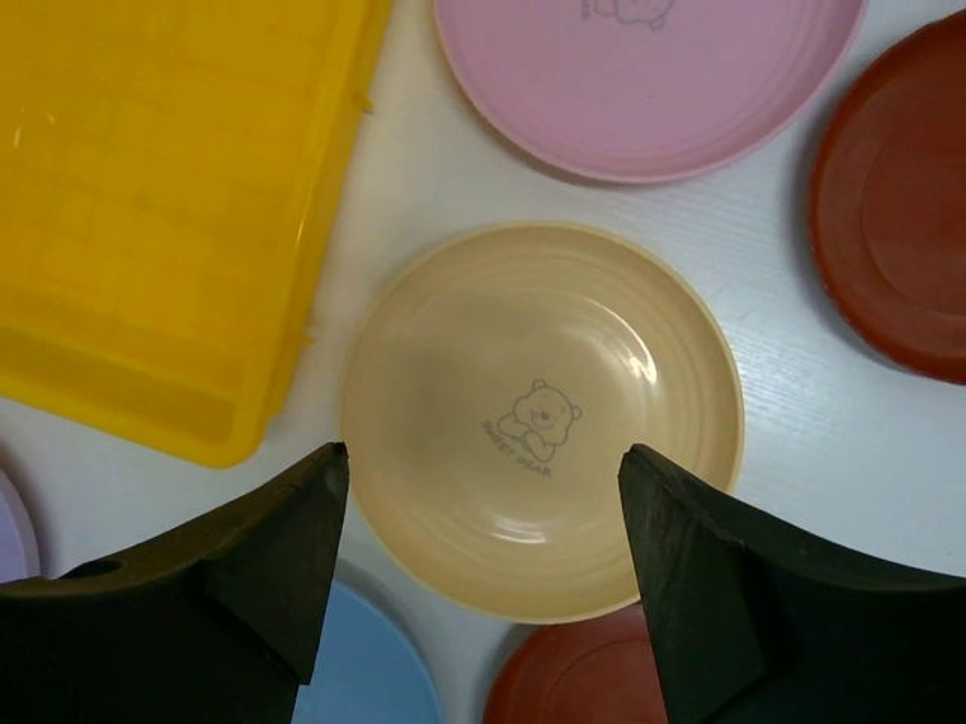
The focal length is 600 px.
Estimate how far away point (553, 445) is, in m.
0.313
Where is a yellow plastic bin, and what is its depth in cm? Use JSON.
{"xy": [178, 131], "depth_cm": 31.6}
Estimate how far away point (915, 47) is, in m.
0.271
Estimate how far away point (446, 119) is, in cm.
30.4
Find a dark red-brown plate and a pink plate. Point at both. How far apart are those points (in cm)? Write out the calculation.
Dark red-brown plate: pixel (589, 671), depth ~ 31.9 cm
Pink plate: pixel (628, 91), depth ~ 29.2 cm
Offset in the image plane ~ 30.2 cm
Depth offset = 31.9 - 29.2 = 2.7 cm
Straight-line distance = sqrt(offset in the image plane**2 + depth offset**2) = sqrt(30.2**2 + 2.7**2) = 30.3 cm
